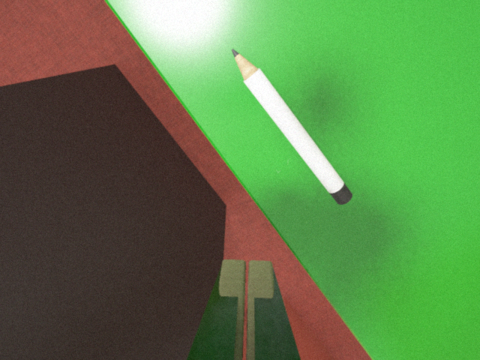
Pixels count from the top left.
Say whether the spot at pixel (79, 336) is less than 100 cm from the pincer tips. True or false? true
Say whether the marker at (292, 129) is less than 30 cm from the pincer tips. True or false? true
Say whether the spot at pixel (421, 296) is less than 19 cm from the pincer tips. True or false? false
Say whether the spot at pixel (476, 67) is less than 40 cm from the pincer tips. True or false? true
